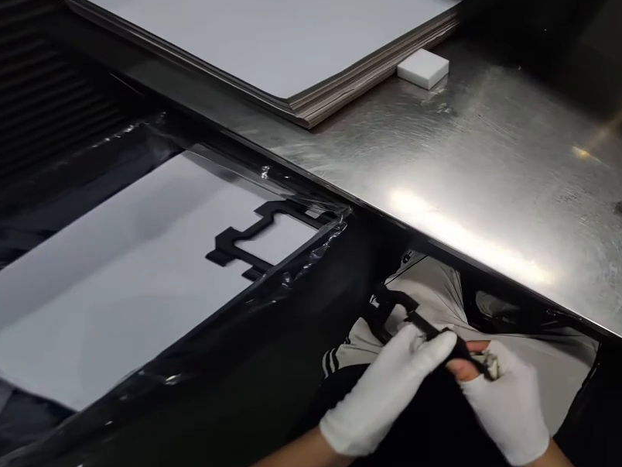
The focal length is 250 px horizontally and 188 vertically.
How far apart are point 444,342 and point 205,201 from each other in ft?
1.76

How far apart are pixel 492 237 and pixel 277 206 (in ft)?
1.33

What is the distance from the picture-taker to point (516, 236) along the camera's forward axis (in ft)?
0.81

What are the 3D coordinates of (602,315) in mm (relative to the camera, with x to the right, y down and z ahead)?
(314, 137, 181)

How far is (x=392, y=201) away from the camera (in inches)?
12.50

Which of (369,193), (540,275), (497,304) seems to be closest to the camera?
(540,275)

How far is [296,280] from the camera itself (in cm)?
45.2

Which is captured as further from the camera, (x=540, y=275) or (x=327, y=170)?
(x=327, y=170)

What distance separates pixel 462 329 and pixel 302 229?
369 mm

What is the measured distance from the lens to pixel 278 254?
535mm

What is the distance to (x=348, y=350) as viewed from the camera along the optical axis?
1.448ft

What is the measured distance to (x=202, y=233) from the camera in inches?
24.28

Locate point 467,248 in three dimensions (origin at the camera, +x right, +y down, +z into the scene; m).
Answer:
(0.156, 0.021, 0.263)

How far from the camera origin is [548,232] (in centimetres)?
23.1

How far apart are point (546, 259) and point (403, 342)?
21.1 centimetres

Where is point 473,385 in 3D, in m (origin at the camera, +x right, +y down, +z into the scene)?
(0.132, 0.200, 0.207)

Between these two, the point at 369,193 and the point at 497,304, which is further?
the point at 497,304

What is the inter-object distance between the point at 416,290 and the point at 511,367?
0.891 feet

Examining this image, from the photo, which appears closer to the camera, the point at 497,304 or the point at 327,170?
the point at 327,170

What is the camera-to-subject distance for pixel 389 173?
1.081 ft

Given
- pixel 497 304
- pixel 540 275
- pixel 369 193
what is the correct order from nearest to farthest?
pixel 540 275
pixel 369 193
pixel 497 304

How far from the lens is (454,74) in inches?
13.89

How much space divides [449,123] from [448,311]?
1.339 ft
